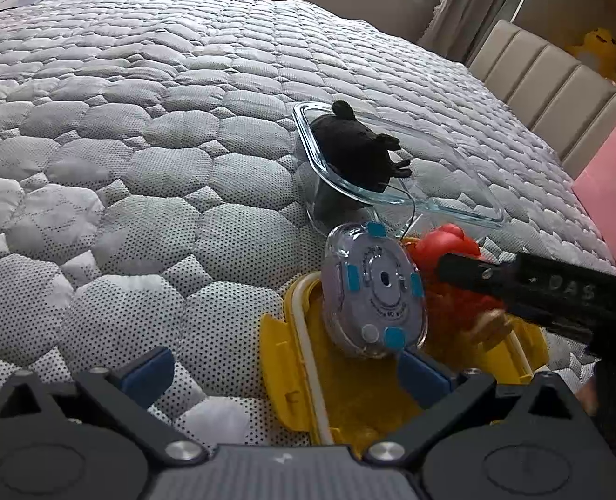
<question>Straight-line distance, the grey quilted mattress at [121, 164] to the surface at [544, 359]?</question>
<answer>37.9 cm</answer>
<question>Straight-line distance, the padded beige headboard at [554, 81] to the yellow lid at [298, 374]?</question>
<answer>125.9 cm</answer>
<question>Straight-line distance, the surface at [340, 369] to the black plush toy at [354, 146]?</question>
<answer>15.4 cm</answer>
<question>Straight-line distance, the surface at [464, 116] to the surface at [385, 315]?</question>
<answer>63.8 cm</answer>
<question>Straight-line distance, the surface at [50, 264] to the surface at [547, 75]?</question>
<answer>136.7 cm</answer>
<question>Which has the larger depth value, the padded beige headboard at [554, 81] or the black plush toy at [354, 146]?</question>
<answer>the padded beige headboard</answer>
